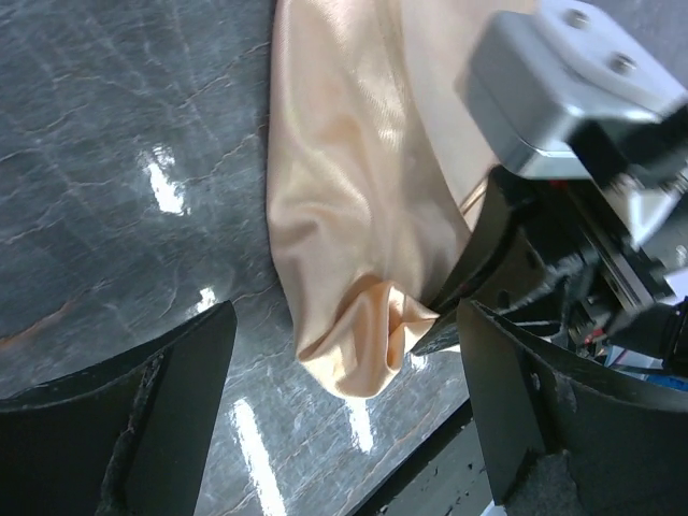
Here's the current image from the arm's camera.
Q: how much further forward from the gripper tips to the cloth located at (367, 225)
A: 0.060 m
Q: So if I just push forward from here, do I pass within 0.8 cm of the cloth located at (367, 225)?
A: no
